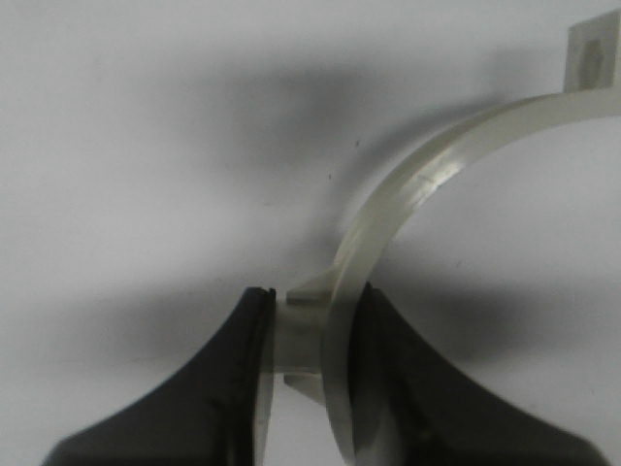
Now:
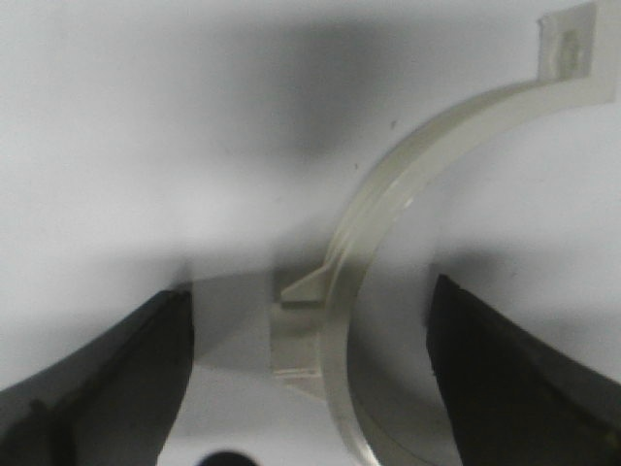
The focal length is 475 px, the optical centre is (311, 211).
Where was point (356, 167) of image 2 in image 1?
[330, 177]
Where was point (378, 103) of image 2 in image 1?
[346, 126]
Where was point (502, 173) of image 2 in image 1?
[447, 181]
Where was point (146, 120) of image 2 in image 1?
[159, 141]
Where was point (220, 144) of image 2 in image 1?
[219, 160]
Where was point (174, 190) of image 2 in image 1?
[181, 198]
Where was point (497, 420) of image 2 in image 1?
on the gripper
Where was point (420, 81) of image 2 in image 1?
[379, 108]
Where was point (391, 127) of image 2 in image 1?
[357, 145]
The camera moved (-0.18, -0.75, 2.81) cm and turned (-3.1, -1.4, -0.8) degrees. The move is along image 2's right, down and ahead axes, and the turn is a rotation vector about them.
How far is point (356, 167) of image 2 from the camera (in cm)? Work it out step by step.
In image 1: (330, 177)
Lens distortion: small
With the camera's turn undone = (330, 177) rotated by (3.1, 1.4, 0.8) degrees = (342, 151)
Parallax in y = 151 - 167 = -16 px
Pixels from centre = 151 - 211 = -60 px
Depth = (focal length * move down - pixels from centre * move ahead) / parallax = (475 * (-0.75) - (-60) * 2.81) / (-16) = (-356.25 - (-168.6)) / (-16) = -187.65 / (-16) = 11.7 cm
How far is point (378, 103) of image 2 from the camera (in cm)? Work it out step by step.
In image 1: (346, 126)
Lens distortion: small
With the camera's turn undone = (346, 126) rotated by (3.1, 1.4, 0.8) degrees = (360, 100)
Parallax in x = 360 - 378 = -18 px
Pixels from centre = 360 - 311 = 49 px
Depth = (focal length * move right - pixels from centre * move ahead) / parallax = (475 * (-0.18) - 49 * 2.81) / (-18) = (-85.5 - 137.69) / (-18) = -223.19 / (-18) = 12.4 cm
